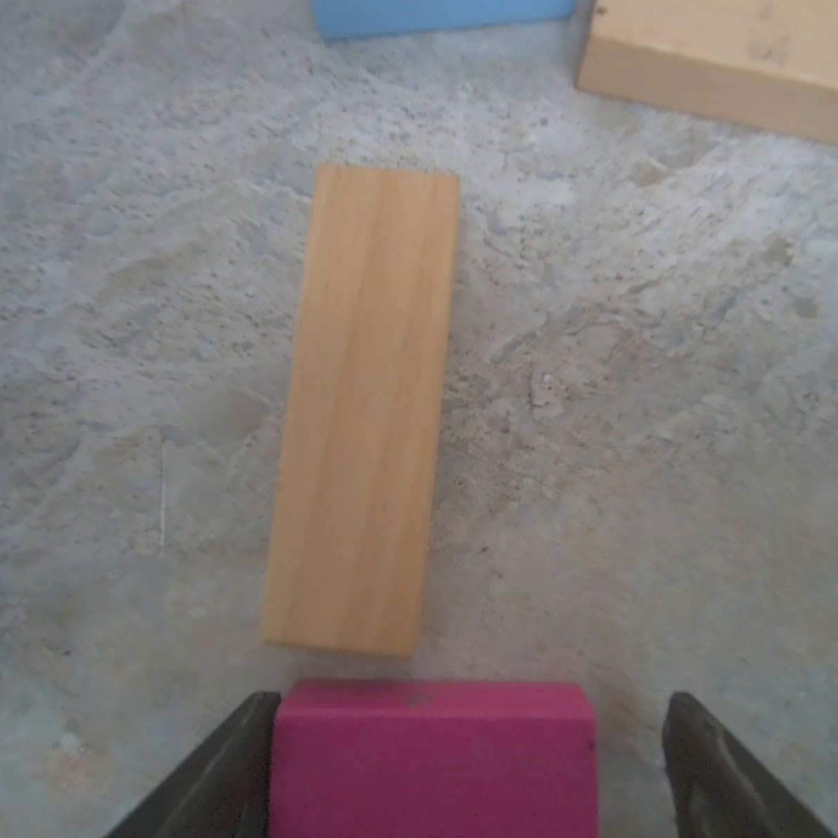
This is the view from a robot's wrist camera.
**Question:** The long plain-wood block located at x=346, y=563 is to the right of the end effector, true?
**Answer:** No

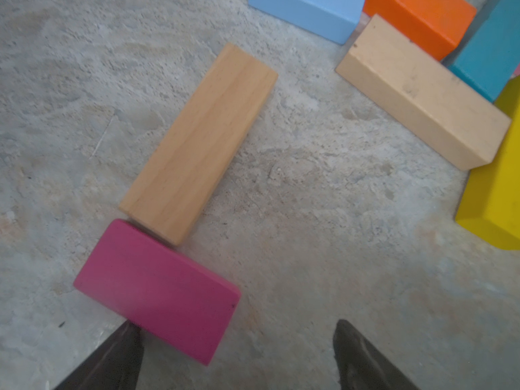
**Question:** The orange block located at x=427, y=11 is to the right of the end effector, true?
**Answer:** Yes

